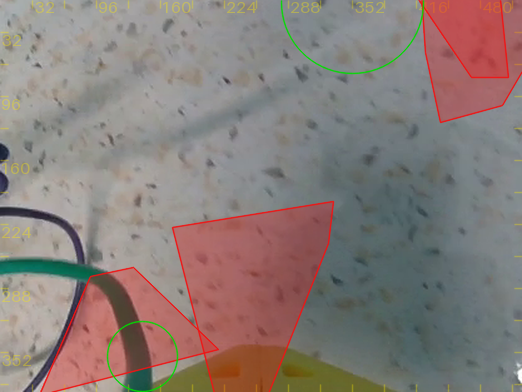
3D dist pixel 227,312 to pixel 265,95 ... 5 cm
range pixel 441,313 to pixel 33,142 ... 11 cm
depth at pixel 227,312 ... 11 cm
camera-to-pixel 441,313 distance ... 10 cm
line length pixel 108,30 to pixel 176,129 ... 3 cm
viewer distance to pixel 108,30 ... 12 cm
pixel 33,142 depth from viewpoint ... 12 cm
